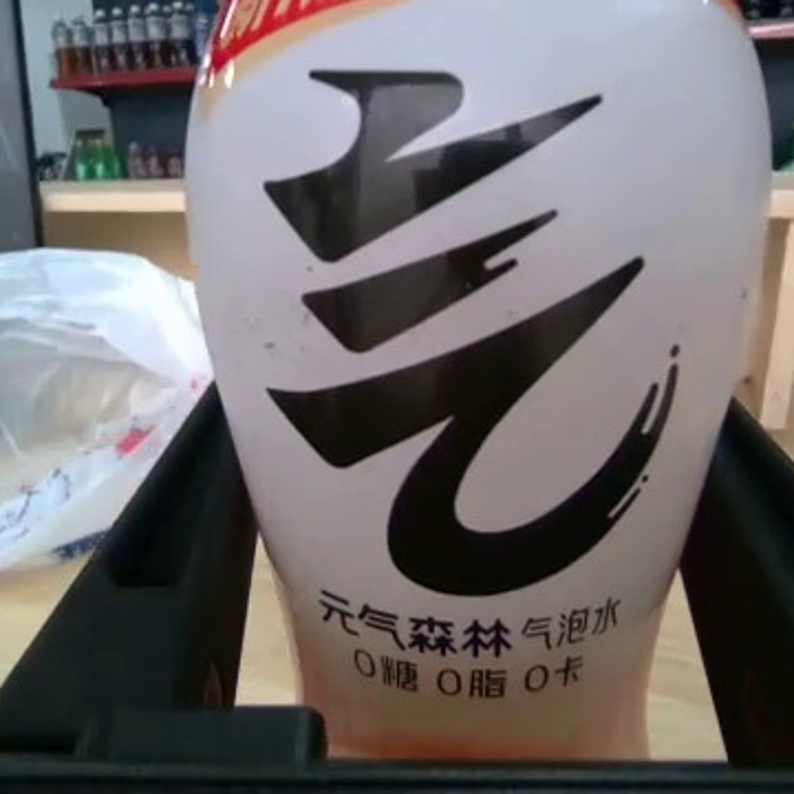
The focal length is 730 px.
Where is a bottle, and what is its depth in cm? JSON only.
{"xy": [477, 389], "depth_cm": 7.1}
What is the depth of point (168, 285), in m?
0.551
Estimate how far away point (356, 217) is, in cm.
6.6
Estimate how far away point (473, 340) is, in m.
0.069
